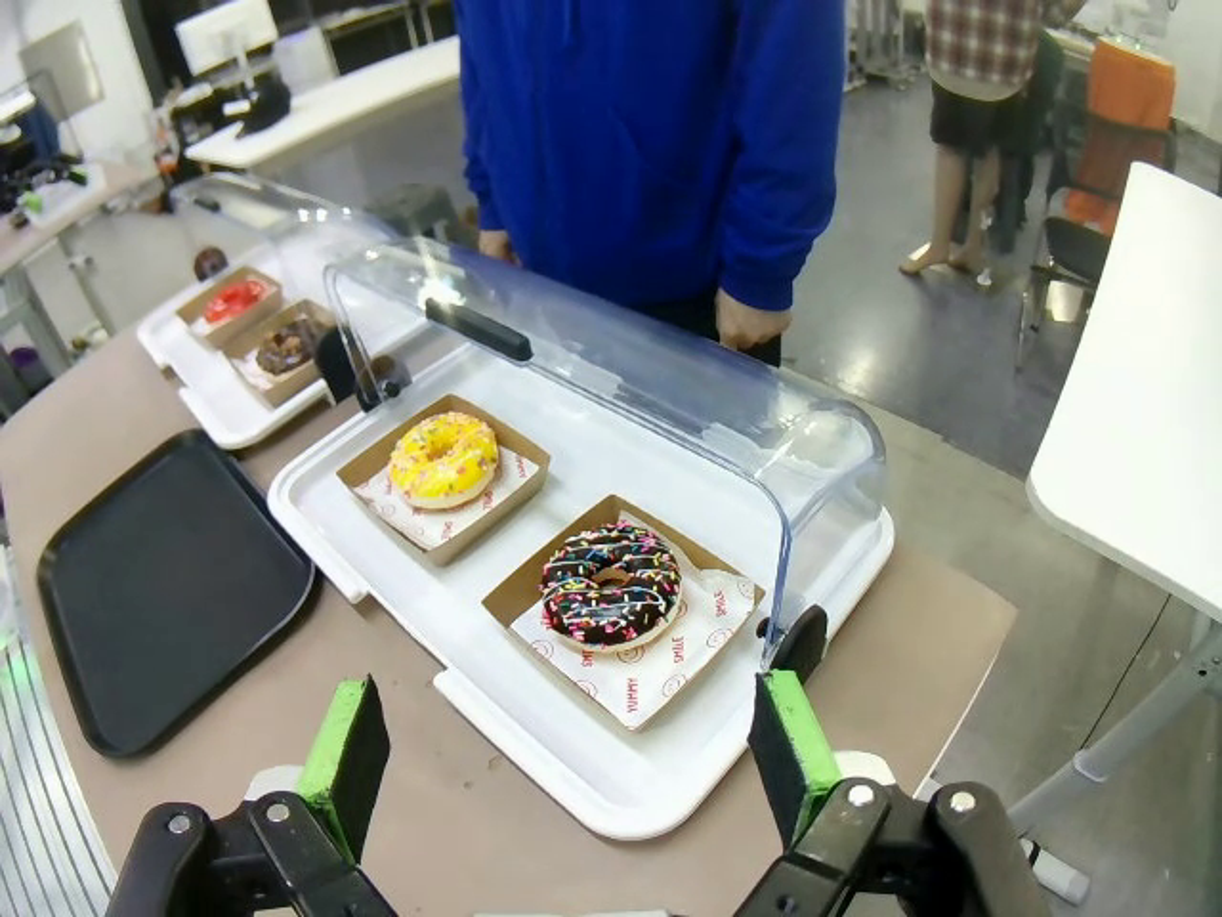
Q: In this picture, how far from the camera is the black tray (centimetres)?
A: 53.6 cm
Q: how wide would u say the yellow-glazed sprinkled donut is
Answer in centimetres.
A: 9.1 cm
